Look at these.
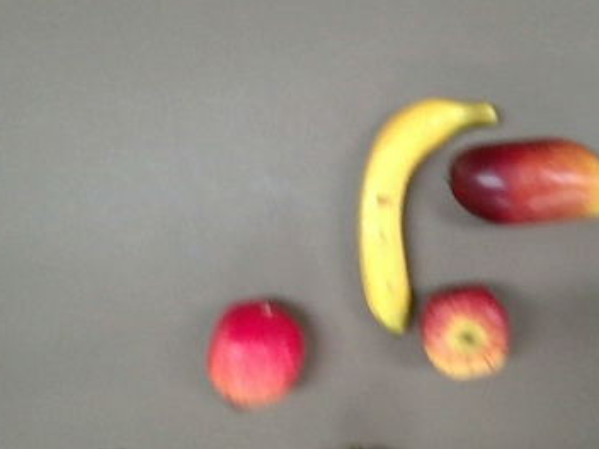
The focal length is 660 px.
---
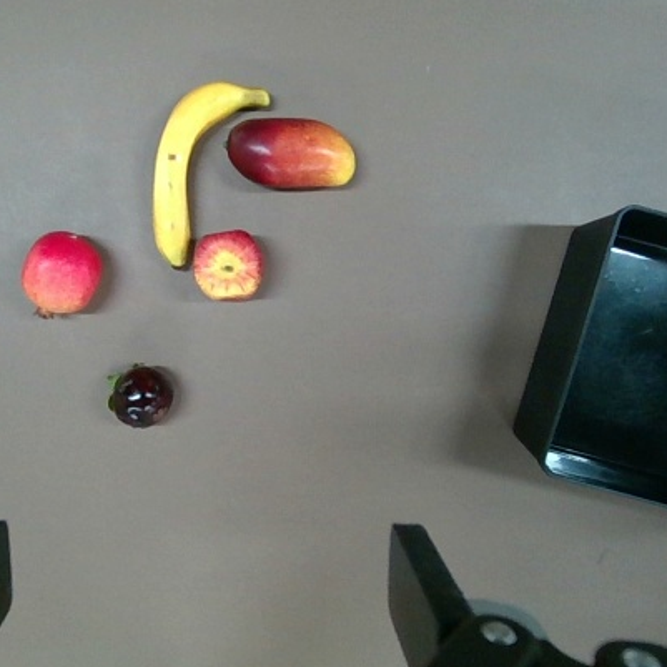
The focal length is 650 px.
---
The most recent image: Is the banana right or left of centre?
left
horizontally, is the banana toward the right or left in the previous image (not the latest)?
right
